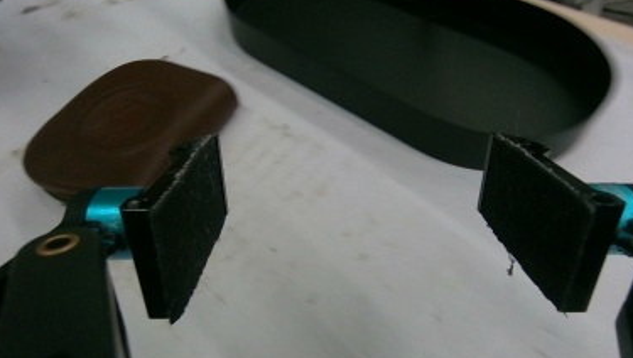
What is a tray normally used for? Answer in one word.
Holding

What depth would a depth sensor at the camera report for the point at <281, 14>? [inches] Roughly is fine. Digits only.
13

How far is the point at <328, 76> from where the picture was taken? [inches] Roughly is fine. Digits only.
9

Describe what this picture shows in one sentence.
The two black-padded jaws of a gripper are open above a pale, marked surface, with a brown leather-like item on the left and a dark oval tray at the top right.

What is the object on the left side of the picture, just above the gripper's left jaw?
A flat brown leather-like item

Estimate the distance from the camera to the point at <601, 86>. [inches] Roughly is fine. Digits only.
9

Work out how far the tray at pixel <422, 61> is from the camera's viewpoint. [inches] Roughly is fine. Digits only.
11

